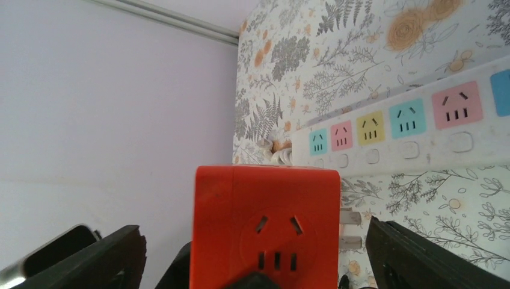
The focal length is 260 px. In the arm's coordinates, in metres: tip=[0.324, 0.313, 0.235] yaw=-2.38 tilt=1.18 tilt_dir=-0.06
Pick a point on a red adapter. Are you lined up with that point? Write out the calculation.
Red adapter: pixel (266, 221)
Where the gripper would land, going straight down: (295, 237)
Error right in the image: about -0.001 m
Error up in the image: about 0.006 m
Image right, in the arm's axes = (cos(yaw), sin(yaw)) = (cos(-2.38), sin(-2.38)) = (-0.724, -0.690)
Image up, in the arm's axes = (-sin(yaw), cos(yaw)) = (0.690, -0.724)
Move = error right * image right + error up * image up = -0.001 * (-0.724, -0.690) + 0.006 * (0.690, -0.724) = (0.005, -0.004) m
Goal = tip + move = (0.324, 0.313) + (0.005, -0.004) = (0.329, 0.309) m
Distance to move = sqrt(0.005^2 + (-0.004)^2) = 0.006 m
Lined up (within 0.02 m)? 0.006 < 0.02, so yes
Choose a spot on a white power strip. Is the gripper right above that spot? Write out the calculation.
White power strip: pixel (436, 127)
Where the gripper would land, going straight down: (295, 237)
Error right in the image: about -0.019 m (measured parallel to the ground, though from here the point appears right of the landing spot)
Error up in the image: about 0.087 m
Image right, in the arm's axes = (cos(yaw), sin(yaw)) = (cos(-2.38), sin(-2.38)) = (-0.724, -0.690)
Image up, in the arm's axes = (-sin(yaw), cos(yaw)) = (0.690, -0.724)
Move = error right * image right + error up * image up = -0.019 * (-0.724, -0.690) + 0.087 * (0.690, -0.724) = (0.074, -0.050) m
Goal = tip + move = (0.324, 0.313) + (0.074, -0.050) = (0.398, 0.263) m
Distance to move = sqrt(0.074^2 + (-0.050)^2) = 0.089 m
Lined up (within 0.02 m)? 0.089 >= 0.02, so no
